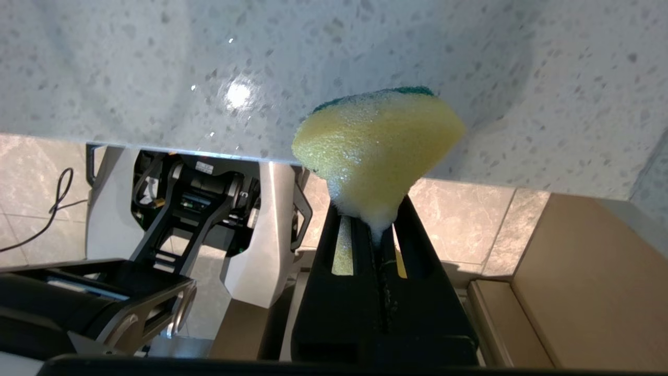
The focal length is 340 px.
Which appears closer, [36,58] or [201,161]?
[36,58]

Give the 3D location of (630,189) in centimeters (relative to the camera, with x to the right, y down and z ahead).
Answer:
(13.3, 0.0, 15.0)

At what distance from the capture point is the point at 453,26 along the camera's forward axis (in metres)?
0.122

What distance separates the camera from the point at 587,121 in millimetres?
136

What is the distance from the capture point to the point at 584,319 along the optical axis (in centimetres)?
96.0

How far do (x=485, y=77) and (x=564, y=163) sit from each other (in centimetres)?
5.5

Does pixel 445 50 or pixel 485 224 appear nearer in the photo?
pixel 445 50

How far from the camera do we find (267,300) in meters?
1.042

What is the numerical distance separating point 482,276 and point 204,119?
1370 millimetres

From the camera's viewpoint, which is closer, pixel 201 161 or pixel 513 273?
pixel 201 161

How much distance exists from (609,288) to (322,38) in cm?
110.1

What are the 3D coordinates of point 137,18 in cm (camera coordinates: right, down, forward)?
(-7.5, -6.5, 12.6)

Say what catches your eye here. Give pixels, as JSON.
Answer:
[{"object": "foamy sponge", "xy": [379, 141]}]

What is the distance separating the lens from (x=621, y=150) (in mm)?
141

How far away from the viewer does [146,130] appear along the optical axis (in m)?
0.148

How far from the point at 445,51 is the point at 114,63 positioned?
0.431 ft

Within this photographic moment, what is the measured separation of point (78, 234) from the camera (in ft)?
4.106

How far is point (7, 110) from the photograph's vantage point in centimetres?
14.6
